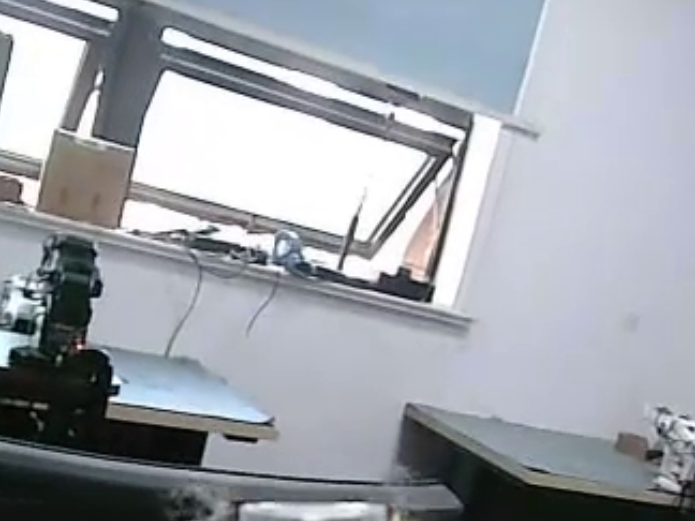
0.3 m wide hole, the box at (89, 172) pass or not Answer: Yes
